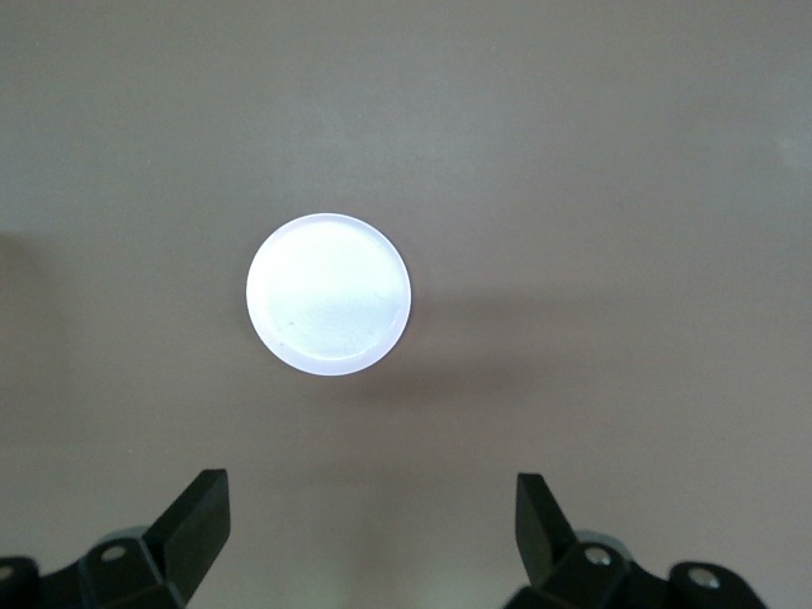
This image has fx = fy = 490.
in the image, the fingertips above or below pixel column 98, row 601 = above
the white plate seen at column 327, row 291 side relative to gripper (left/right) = left
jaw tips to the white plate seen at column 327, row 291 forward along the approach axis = 402 millimetres
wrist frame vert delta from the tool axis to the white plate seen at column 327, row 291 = up: 31 millimetres
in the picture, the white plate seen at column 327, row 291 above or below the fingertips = above
